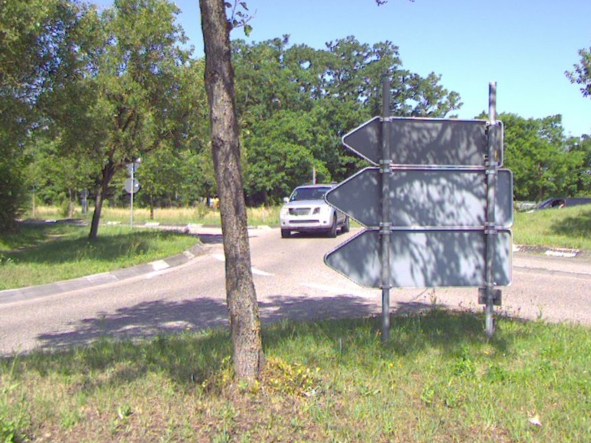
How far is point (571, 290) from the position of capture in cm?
1010

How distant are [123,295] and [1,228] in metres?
14.9

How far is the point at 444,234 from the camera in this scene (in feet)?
19.8

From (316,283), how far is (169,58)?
9.32 m

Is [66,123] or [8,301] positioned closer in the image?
[8,301]

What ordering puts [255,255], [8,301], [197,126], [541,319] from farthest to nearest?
[255,255]
[8,301]
[541,319]
[197,126]

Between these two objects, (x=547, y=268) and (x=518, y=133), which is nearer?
(x=547, y=268)

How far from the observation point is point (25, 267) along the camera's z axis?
12.0 metres

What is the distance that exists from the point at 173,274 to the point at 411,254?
703cm

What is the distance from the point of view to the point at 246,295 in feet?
31.1

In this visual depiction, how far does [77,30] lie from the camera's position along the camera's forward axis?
12.3m

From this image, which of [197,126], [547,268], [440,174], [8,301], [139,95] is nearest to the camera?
[197,126]

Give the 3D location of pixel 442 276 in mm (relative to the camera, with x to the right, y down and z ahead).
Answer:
(1273, 458, 5998)

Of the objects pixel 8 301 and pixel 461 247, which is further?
pixel 8 301

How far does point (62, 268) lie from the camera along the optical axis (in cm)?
1163

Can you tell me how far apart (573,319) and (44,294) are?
23.9ft

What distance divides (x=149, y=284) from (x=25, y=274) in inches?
81.9

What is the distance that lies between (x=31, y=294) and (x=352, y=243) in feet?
20.1

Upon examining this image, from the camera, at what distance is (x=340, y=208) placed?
18.8ft

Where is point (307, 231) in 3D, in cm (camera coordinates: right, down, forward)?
(37, 32, 2269)

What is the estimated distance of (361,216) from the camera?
5.82 metres

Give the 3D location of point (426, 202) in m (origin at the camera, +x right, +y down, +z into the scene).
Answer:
(1.14, -0.17, 5.98)

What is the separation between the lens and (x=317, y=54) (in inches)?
3079
